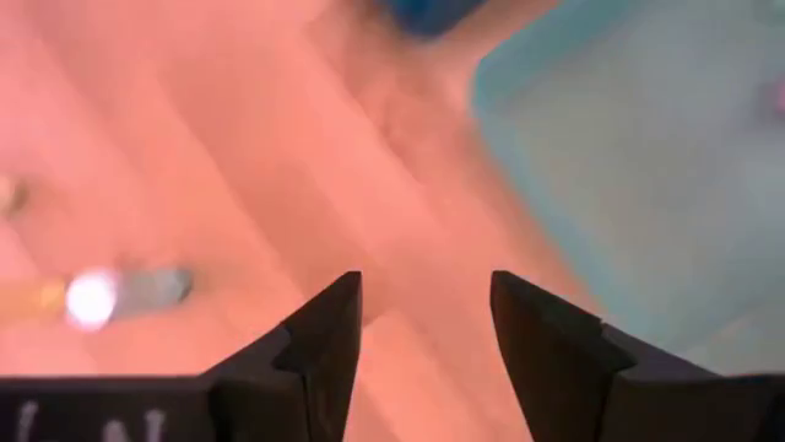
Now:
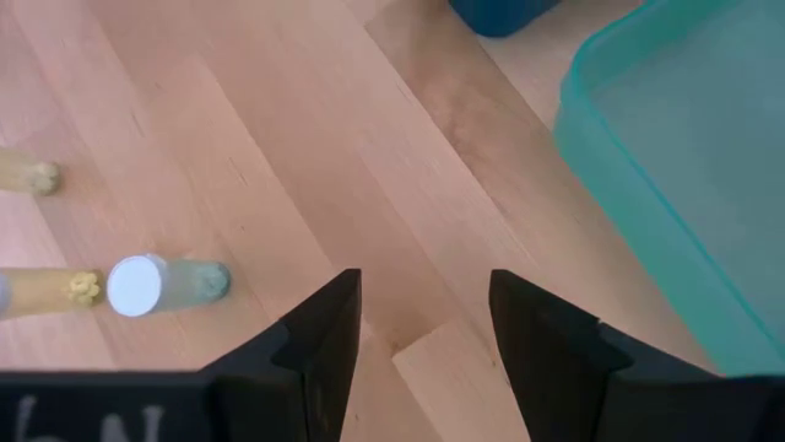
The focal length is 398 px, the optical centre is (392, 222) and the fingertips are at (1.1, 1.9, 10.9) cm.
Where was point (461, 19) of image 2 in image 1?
[394, 19]
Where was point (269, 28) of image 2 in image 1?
[213, 35]
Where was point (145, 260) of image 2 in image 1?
[110, 268]
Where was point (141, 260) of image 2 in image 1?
[106, 268]
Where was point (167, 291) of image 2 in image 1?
[133, 296]
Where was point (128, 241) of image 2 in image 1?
[93, 249]
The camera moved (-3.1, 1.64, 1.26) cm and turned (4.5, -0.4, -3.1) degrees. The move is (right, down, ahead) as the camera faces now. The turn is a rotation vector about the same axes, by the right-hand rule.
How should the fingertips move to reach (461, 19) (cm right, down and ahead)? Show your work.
Same point in image 1: (394, 19)
Lens distortion: small
With the camera's turn undone = (394, 19) rotated by (-4.5, 0.4, 3.1) degrees = (406, 57)
Disparity in x = 406 − 461 = -55 px
Pixels from centre = 406 − 392 = 14 px
Depth = (focal length × move right − pixels from centre × move ahead) ÷ disparity = (398 × (-3.1) − 14 × 1.26) ÷ (-55) = (-1233.8 − 17.64) ÷ (-55) = -1251.44 ÷ (-55) = 22.8 cm
Right of the camera = (x − centre x) × depth ÷ focal length = (461 − 392) × 22.8 ÷ 398 = 4.0 cm
Down from the camera = (y − centre y) × depth ÷ focal length = (19 − 222) × 22.8 ÷ 398 = -11.6 cm
Offset = (right, down, depth) − fingertips = (4.0, -11.6, 22.8) − (1.1, 1.9, 10.9) = (2.9, -13.5, 11.9) cm
Between the fingers? no
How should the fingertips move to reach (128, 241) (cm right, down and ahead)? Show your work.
Same point in image 1: (93, 249)
Lens distortion: small
With the camera's turn undone = (93, 249) rotated by (-4.5, 0.4, 3.1) degrees = (93, 264)
Disparity in x = 93 − 128 = -35 px
Pixels from centre = 93 − 392 = -299 px
Depth = (focal length × move right − pixels from centre × move ahead) ÷ disparity = (398 × (-3.1) − (-299) × 1.26) ÷ (-35) = (-1233.8 − (-376.74)) ÷ (-35) = -857.06 ÷ (-35) = 24.5 cm
Right of the camera ≈ -16.5 cm
Down from the camera ≈ 1.2 cm
Offset = (right, down, depth) − fingertips = (-16.5, 1.2, 24.5) − (1.1, 1.9, 10.9) = (-17.6, -0.7, 13.6) cm
Between the fingers? no
